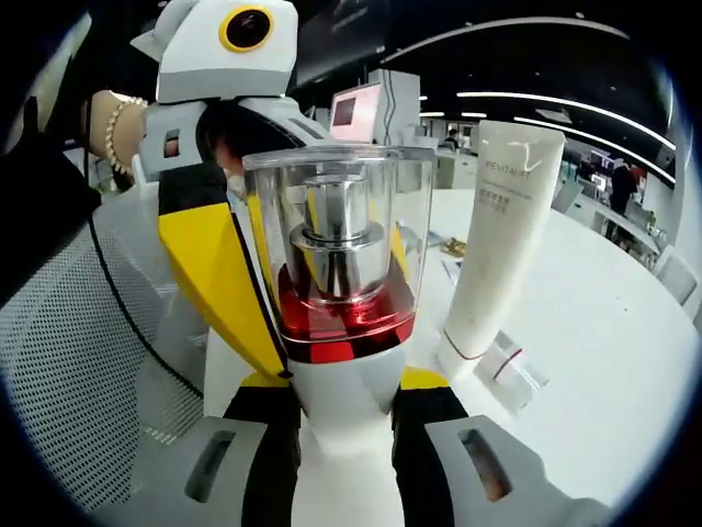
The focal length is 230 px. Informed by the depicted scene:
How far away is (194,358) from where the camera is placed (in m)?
0.190

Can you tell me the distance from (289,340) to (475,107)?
5916 mm

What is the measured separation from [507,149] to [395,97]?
497.8 centimetres

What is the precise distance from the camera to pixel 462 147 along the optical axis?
12.857 feet

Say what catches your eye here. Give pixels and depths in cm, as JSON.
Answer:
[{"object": "red-collared pump bottle", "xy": [340, 296], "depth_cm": 5.8}]

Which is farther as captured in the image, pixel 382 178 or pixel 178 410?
pixel 178 410

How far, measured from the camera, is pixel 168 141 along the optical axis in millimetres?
64

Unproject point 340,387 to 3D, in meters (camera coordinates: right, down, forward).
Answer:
(-0.002, 0.038, 0.065)

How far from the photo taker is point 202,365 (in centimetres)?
18.6

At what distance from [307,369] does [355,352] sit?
1.6cm

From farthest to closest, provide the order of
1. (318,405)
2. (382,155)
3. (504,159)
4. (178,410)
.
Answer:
(178,410)
(504,159)
(318,405)
(382,155)

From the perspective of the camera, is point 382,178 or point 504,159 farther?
point 504,159

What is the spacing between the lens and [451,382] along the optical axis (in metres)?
0.162

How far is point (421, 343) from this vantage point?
0.203m

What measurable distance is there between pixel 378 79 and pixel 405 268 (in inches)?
202.68

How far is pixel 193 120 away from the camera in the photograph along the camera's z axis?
73 millimetres

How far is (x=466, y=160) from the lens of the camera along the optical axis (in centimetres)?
245.3

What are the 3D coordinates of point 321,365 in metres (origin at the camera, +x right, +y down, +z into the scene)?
(-0.007, 0.028, 0.061)
